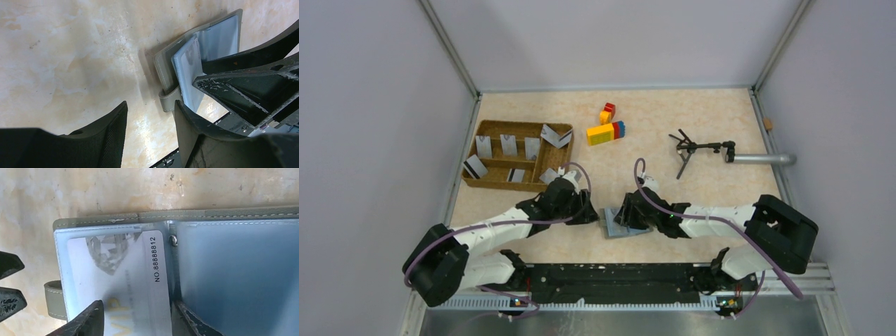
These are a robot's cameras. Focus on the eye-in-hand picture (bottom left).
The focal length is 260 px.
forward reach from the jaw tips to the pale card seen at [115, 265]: 1.1 centimetres
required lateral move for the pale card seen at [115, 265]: Left
